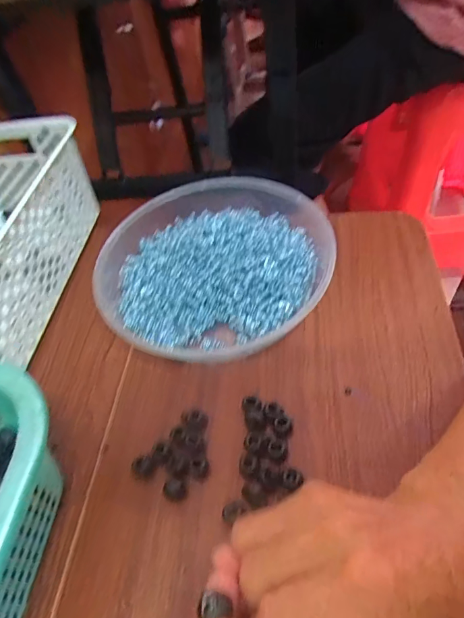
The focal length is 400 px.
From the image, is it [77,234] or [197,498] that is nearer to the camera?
[197,498]

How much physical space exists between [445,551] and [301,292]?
228 millimetres

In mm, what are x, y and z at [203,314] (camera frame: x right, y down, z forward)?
(-26, 5, 366)

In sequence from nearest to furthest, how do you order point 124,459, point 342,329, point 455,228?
point 124,459 < point 342,329 < point 455,228

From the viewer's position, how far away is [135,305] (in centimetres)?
37.9

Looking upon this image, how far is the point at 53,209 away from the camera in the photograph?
1.346ft

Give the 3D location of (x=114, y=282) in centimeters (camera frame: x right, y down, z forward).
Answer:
(-12.6, -2.9, 42.3)

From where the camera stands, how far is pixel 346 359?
33.2 cm

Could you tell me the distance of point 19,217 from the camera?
0.363 m

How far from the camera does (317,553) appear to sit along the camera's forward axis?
0.549ft

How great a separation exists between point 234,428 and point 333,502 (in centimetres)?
13.0

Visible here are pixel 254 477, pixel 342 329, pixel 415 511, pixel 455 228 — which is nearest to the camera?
pixel 415 511

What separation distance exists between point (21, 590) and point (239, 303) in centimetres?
25.4

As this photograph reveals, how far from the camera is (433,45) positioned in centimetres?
62.5

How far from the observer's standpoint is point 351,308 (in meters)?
0.365

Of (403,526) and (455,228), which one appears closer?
(403,526)

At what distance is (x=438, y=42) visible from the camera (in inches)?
24.45

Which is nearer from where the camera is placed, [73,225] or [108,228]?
[73,225]

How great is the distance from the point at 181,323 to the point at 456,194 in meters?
1.306

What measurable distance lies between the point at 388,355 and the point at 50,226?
0.349 meters

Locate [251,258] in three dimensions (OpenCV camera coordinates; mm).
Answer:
(18, -46, 362)

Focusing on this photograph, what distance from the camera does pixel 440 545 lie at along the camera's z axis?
0.173m

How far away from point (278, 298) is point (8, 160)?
398 millimetres
